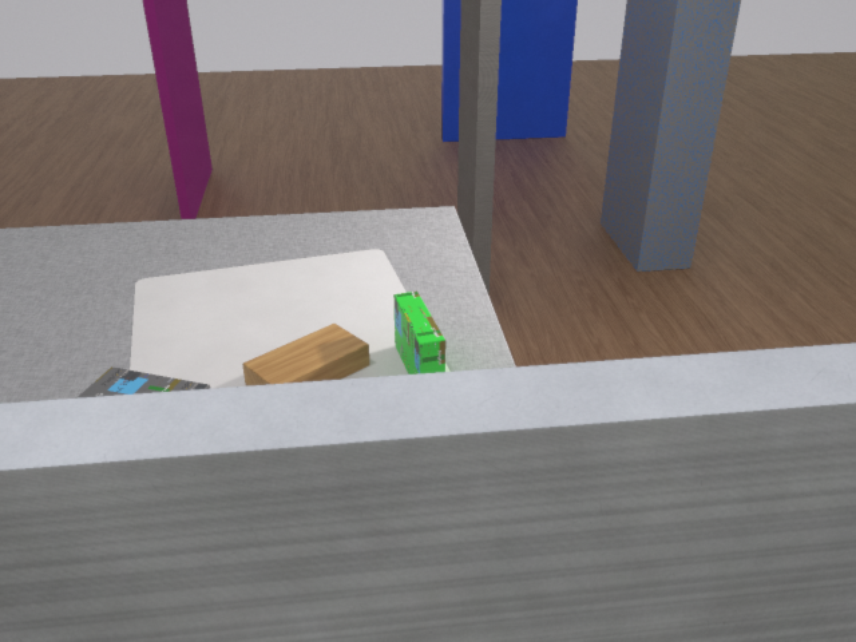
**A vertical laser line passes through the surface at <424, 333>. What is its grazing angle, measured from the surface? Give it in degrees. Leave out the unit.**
89

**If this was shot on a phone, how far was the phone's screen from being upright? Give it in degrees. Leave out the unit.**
31

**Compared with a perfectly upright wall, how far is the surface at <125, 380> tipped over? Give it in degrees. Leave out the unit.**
90

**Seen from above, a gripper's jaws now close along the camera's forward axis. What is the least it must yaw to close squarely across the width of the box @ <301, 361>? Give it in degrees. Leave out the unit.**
43

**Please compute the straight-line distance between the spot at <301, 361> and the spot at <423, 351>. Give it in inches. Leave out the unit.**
5

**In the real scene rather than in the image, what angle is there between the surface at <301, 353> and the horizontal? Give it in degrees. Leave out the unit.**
0

